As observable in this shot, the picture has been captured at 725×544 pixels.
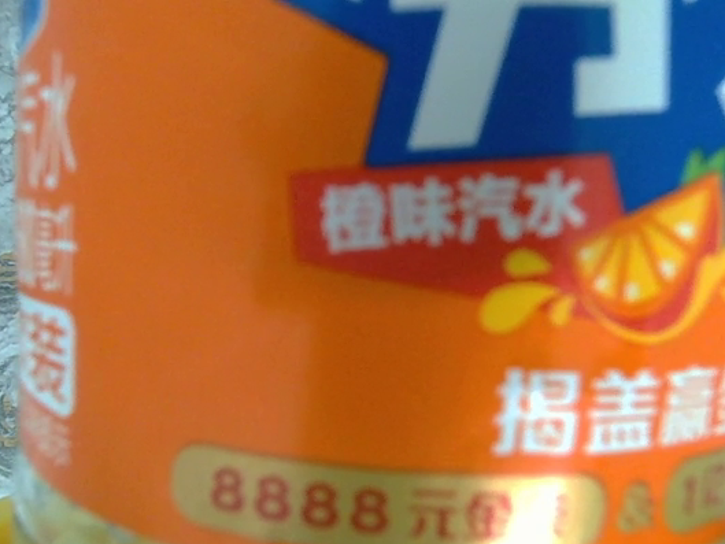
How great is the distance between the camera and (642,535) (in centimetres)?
5.4

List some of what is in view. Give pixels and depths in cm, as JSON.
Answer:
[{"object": "orange-labelled bottle", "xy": [369, 296], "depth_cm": 5.2}]

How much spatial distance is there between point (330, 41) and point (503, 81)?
1.7cm

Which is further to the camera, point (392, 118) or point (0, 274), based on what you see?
point (0, 274)

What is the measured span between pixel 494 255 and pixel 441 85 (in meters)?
0.017

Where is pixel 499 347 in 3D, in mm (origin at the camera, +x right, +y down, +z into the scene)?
(13, 7, 51)

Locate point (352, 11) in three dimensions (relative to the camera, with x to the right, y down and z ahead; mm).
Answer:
(-1, -25, 52)

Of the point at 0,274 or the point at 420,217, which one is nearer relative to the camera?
the point at 420,217

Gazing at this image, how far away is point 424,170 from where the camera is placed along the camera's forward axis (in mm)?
51

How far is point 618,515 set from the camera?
0.053 meters

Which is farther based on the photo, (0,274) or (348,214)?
(0,274)

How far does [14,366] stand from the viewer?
0.095m

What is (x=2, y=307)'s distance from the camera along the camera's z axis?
9.4 centimetres

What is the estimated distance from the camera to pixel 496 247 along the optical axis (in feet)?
0.168

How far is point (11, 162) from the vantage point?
92mm

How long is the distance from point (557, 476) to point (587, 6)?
46mm

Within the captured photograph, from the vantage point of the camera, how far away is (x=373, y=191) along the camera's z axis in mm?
52

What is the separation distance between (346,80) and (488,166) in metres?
0.016
